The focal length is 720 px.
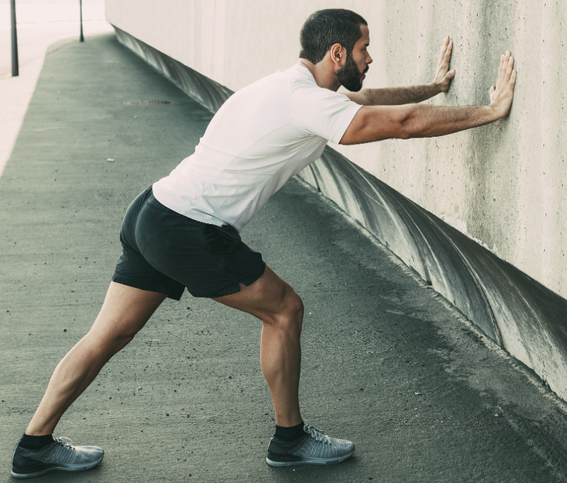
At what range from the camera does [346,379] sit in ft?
13.2

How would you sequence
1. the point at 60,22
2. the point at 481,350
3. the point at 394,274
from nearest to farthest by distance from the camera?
the point at 481,350, the point at 394,274, the point at 60,22

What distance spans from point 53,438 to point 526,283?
2.34 metres

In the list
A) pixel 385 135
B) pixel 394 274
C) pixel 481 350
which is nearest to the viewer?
pixel 385 135

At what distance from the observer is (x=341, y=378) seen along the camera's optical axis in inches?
159

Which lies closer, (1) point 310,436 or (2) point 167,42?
(1) point 310,436

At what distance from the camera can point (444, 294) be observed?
504 cm

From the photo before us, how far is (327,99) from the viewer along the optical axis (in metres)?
2.71

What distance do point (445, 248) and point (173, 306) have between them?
6.28 feet

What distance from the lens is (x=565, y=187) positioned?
286 centimetres

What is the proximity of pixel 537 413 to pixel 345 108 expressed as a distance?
1926mm

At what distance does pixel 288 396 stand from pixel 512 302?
1.46 meters

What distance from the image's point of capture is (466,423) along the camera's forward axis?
11.7ft

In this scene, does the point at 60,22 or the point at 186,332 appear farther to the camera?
the point at 60,22

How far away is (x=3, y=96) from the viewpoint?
15.1 meters

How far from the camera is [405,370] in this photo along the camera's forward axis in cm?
411

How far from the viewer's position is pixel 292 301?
3.08m

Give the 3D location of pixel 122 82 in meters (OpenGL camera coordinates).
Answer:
(-3.99, 3.93, -17.83)

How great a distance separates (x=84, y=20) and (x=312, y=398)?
2358 inches

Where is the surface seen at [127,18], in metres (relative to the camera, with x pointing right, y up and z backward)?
(-4.91, 7.05, -22.77)

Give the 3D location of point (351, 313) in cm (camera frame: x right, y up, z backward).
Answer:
(46, -49, -491)

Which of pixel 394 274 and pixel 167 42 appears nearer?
pixel 394 274

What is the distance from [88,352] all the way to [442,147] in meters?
2.18
